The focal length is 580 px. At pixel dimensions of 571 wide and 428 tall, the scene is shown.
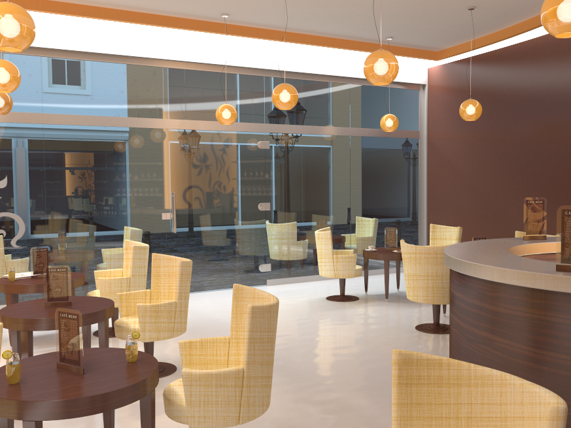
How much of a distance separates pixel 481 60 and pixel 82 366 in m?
8.47

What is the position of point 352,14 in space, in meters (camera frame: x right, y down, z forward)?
(0.93, -2.76, 8.00)

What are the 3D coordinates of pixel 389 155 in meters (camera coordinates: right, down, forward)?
(1.90, -1.06, 10.52)

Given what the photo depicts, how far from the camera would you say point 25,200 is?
7.84 metres

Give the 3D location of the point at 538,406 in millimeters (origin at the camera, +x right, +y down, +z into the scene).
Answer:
(807, 613, 1823)

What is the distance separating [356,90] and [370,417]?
7062mm

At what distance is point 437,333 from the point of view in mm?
6325

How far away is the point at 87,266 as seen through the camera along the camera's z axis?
8242 millimetres

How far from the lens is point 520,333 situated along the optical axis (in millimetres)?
3710

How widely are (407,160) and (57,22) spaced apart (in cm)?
623

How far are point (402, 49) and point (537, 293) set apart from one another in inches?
281

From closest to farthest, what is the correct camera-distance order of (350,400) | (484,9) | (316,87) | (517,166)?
(350,400) → (484,9) → (517,166) → (316,87)

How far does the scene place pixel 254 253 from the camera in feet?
30.8

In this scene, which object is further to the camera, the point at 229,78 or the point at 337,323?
the point at 229,78

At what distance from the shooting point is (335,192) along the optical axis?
10.0 metres

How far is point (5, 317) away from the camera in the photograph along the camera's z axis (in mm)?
4462

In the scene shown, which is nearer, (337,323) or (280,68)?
(337,323)

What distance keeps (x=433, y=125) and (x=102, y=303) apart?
7.54 metres

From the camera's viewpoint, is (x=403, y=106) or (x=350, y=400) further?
(x=403, y=106)

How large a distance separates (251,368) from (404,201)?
800 cm

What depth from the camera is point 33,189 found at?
789 cm

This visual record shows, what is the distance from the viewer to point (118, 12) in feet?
25.5

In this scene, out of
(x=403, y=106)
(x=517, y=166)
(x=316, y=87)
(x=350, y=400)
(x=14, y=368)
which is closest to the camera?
(x=14, y=368)
